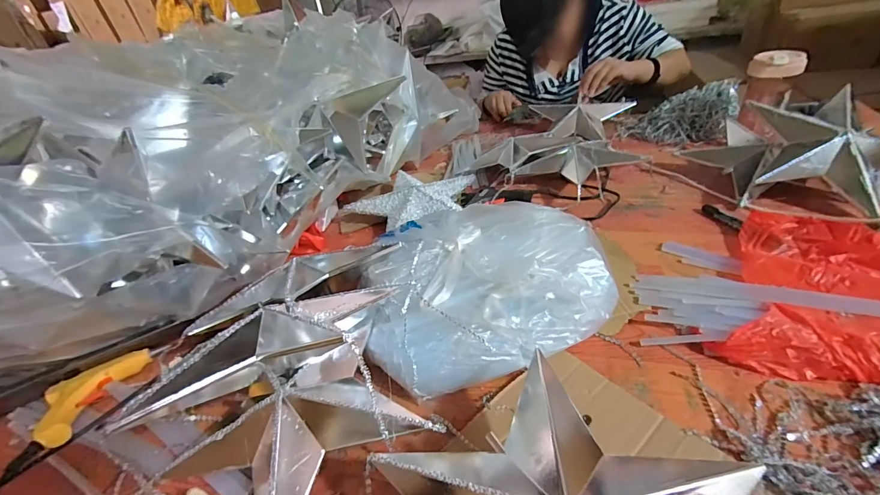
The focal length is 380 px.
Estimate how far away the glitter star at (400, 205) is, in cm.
72.4
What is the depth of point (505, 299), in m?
0.421
